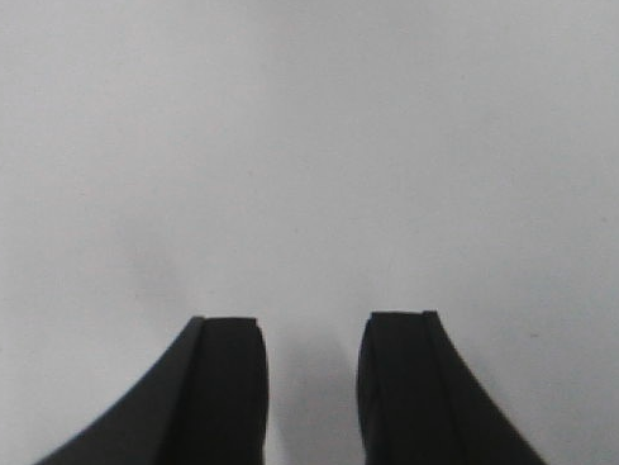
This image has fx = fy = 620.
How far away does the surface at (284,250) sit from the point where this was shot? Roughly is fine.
0.17 metres
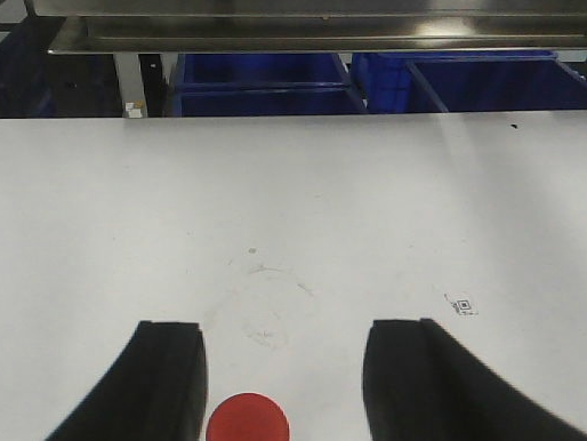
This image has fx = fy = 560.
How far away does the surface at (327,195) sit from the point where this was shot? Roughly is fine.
0.48 metres
